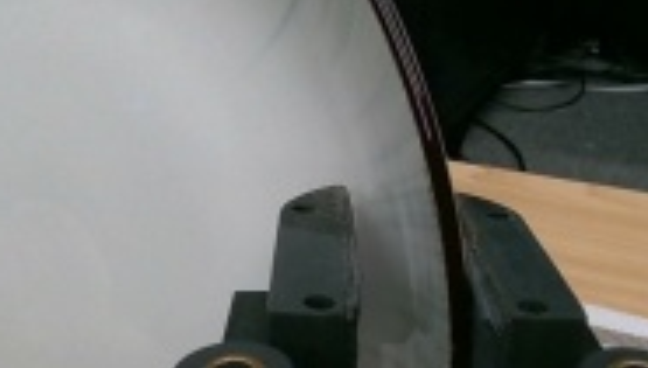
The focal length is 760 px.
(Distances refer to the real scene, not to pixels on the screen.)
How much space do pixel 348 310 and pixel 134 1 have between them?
3.42 inches

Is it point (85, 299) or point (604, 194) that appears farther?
point (604, 194)

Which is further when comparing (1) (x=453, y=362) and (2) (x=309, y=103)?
(2) (x=309, y=103)

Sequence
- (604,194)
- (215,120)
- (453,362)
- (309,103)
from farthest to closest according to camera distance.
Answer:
1. (604,194)
2. (215,120)
3. (309,103)
4. (453,362)

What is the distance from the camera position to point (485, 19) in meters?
1.717

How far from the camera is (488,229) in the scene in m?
0.095

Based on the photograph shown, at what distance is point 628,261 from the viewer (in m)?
0.411

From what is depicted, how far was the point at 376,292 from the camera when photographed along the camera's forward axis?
10.5 centimetres

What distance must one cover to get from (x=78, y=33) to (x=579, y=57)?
2082mm

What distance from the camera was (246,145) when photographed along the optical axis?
13.3 centimetres

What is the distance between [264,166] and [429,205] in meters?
0.044

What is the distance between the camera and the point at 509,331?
2.87 inches

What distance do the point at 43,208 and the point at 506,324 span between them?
0.400 ft

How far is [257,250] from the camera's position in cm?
13.5

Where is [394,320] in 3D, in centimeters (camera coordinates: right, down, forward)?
(0.9, 1.8, 10.0)

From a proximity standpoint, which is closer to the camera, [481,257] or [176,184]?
[481,257]

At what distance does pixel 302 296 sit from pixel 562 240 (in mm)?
383

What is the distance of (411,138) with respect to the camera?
95 mm

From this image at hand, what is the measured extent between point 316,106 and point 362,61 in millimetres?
16

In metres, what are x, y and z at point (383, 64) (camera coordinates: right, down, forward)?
(0.007, -0.015, 0.097)

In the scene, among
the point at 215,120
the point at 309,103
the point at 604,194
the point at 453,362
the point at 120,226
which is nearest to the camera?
the point at 453,362

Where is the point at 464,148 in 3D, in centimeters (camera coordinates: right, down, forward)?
(32.2, -7.9, 176.0)

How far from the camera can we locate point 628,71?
6.489 feet
